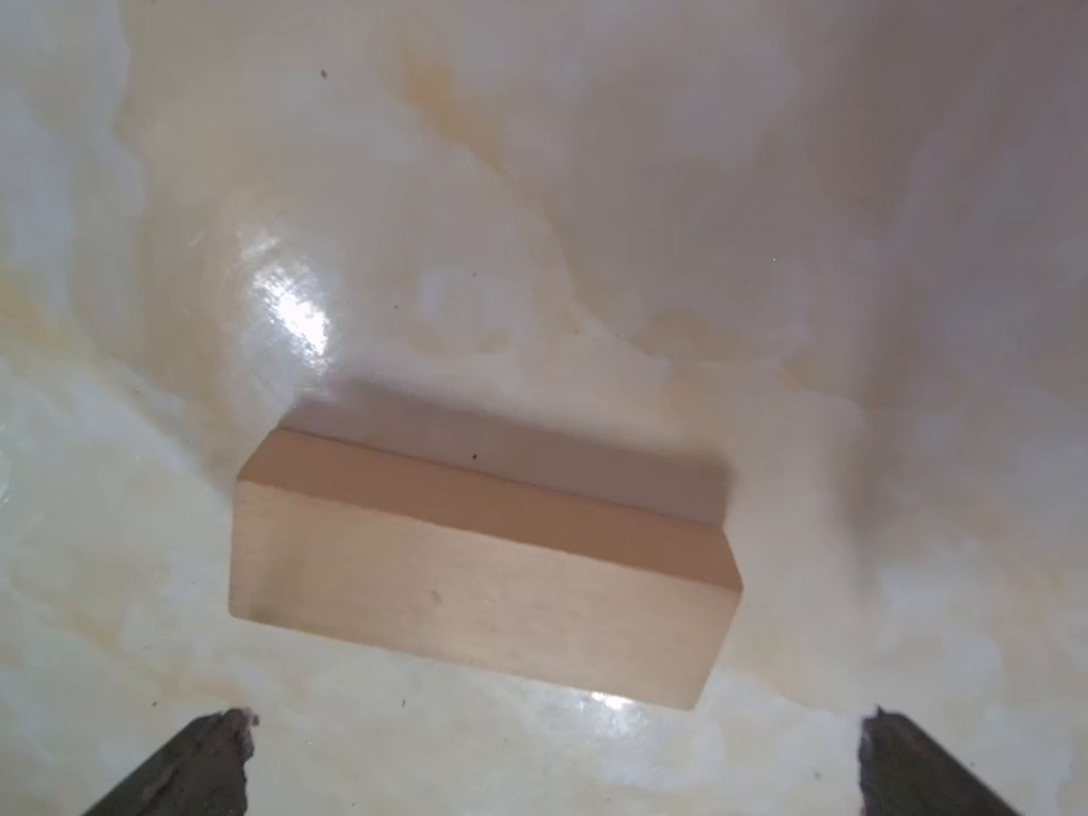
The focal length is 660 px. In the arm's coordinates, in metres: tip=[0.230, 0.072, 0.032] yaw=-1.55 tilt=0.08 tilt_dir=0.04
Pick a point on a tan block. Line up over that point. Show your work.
Tan block: pixel (487, 573)
Going straight down, the gripper lands at: (539, 700)
Gap right in the image ≈ -0.008 m
Gap up in the image ≈ 0.022 m
Image right, in the arm's axes = (cos(yaw), sin(yaw)) = (cos(-1.55), sin(-1.55)) = (0.021, -1.000)
Image up, in the arm's axes = (-sin(yaw), cos(yaw)) = (1.000, 0.021)
Move = gap right * image right + gap up * image up = -0.008 * (0.021, -1.000) + 0.022 * (1.000, 0.021) = (0.022, 0.008) m
Target = tip + move = (0.230, 0.072) + (0.022, 0.008) = (0.252, 0.080) m
Length of the move = sqrt(0.022^2 + 0.008^2) = 0.023 m
Lined up already (within 0.02 m)? 0.023 >= 0.02, so no
